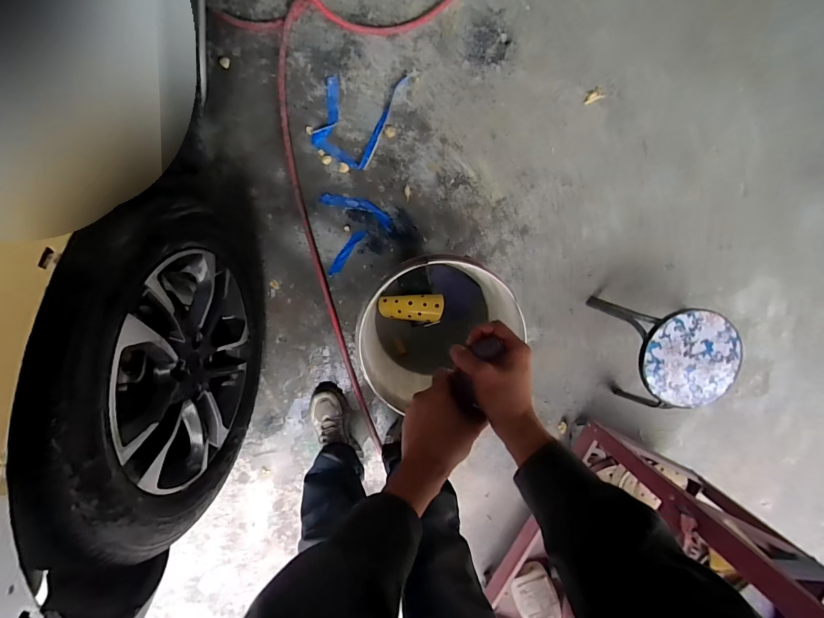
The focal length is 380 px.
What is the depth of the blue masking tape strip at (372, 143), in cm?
94.8
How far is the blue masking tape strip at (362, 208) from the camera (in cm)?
98.3
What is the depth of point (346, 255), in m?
1.002
